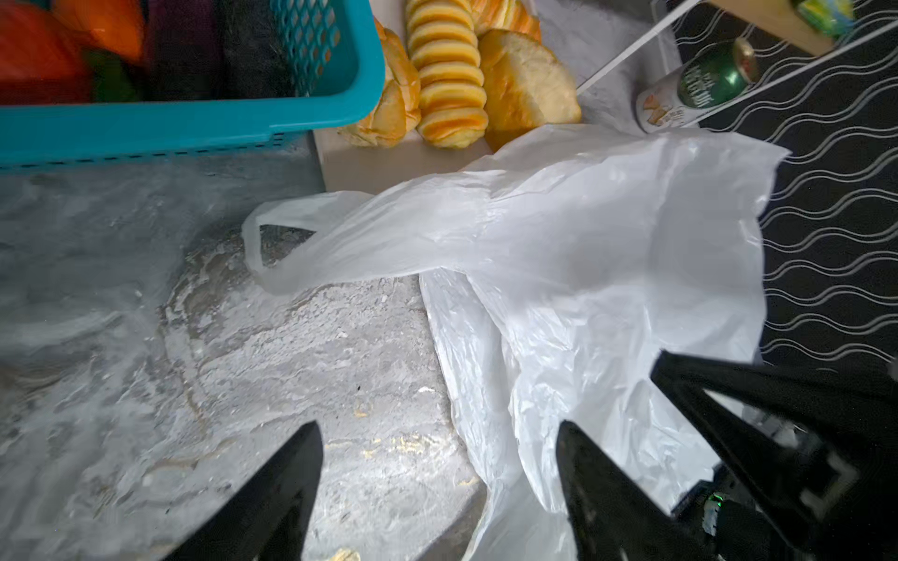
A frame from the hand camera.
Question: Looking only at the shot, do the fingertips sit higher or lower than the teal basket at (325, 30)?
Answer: Lower.

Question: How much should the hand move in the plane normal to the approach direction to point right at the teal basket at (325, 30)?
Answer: 6.3 cm left, 11.8 cm up.

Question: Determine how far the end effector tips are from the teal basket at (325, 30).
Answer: Roughly 20.5 cm.

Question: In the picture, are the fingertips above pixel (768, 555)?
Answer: Yes.

